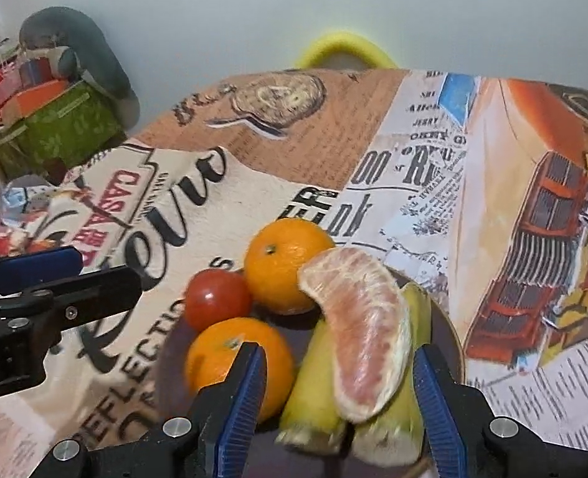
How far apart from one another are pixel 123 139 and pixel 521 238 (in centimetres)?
172.9

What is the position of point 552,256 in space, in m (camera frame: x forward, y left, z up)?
(0.262, -0.208, -0.012)

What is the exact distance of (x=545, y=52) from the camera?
932 mm

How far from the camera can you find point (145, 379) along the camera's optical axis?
25.4 centimetres

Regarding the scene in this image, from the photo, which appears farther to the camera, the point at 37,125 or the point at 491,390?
the point at 37,125

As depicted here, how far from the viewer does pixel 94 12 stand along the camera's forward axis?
1.235 metres

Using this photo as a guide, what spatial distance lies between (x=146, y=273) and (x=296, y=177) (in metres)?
0.186

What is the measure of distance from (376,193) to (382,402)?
9.35 inches

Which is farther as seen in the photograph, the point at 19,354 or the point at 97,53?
the point at 97,53

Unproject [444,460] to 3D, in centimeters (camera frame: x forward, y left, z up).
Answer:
(7.2, -3.3, -5.1)

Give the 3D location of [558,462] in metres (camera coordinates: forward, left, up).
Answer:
(0.058, -0.056, -0.048)

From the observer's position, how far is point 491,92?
0.417 metres

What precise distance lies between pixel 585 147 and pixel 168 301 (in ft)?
1.501

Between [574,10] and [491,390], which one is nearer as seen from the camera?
[491,390]

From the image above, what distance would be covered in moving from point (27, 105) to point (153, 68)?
20.73 inches

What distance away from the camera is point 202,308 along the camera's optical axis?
24.2 centimetres

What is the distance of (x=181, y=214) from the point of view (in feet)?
1.232

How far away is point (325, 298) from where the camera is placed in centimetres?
21.0

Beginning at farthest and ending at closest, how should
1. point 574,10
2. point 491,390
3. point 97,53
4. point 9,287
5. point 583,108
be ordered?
1. point 97,53
2. point 574,10
3. point 583,108
4. point 491,390
5. point 9,287

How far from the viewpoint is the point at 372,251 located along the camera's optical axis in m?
0.314

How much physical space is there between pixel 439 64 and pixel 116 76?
120.4 centimetres

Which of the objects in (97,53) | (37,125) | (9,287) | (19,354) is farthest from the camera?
(97,53)

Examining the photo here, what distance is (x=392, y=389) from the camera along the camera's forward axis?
165 mm
